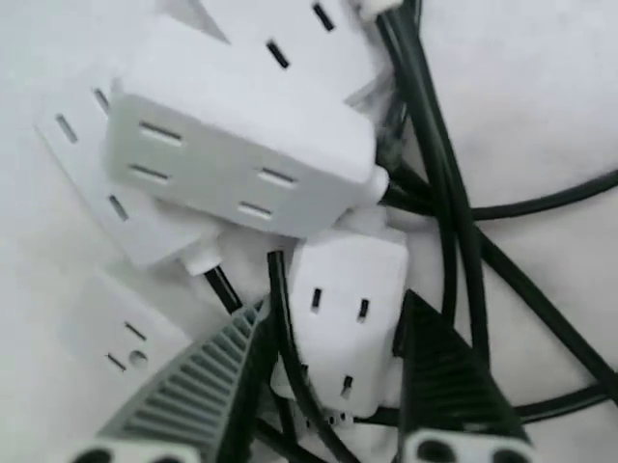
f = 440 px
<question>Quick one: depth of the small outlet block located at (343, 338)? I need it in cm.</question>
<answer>11 centimeters</answer>
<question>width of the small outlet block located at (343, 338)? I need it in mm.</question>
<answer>26 millimeters</answer>
